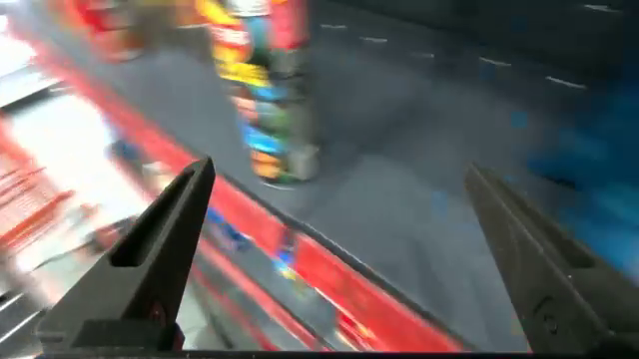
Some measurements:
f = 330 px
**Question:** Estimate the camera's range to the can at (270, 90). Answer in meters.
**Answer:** 0.249 m.

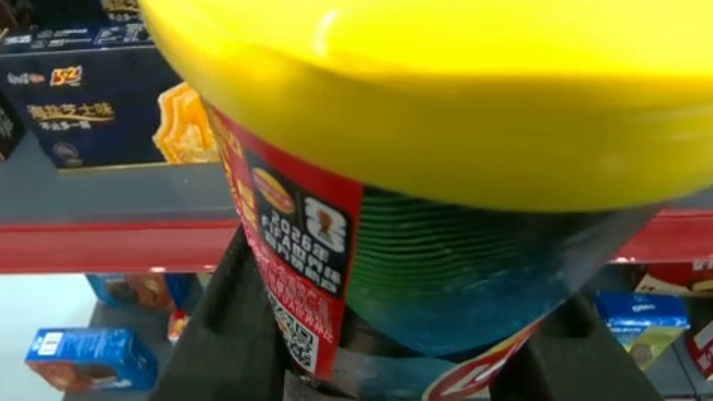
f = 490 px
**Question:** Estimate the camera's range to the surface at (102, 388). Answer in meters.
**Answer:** 0.666 m.

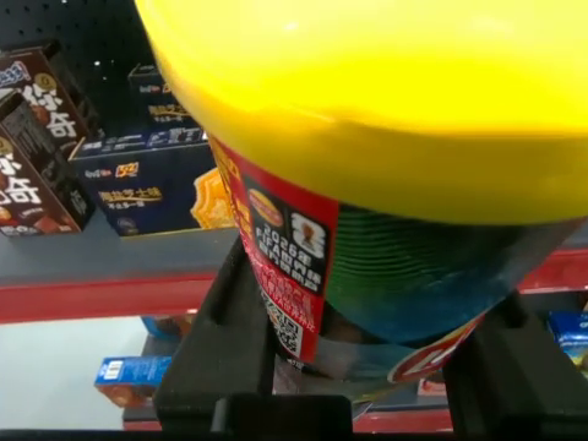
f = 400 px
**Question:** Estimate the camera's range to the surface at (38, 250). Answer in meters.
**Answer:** 0.438 m.

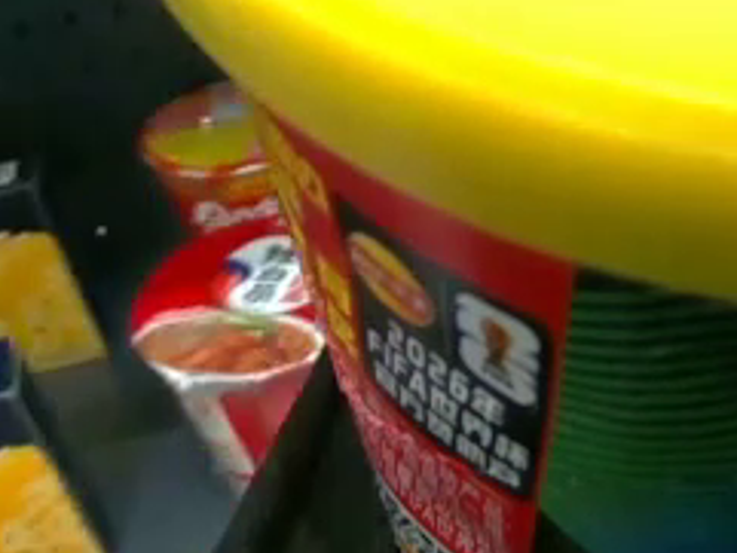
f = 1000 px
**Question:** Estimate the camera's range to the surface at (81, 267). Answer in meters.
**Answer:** 0.557 m.

